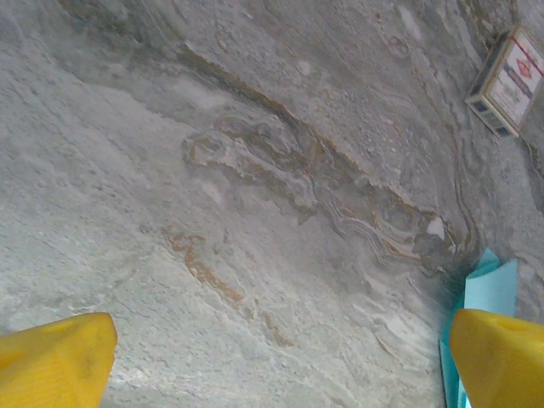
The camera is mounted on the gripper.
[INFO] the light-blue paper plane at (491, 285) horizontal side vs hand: Right.
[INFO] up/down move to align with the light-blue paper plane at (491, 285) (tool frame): Down: 12.0 cm.
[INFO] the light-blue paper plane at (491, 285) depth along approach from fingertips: 16.8 cm.
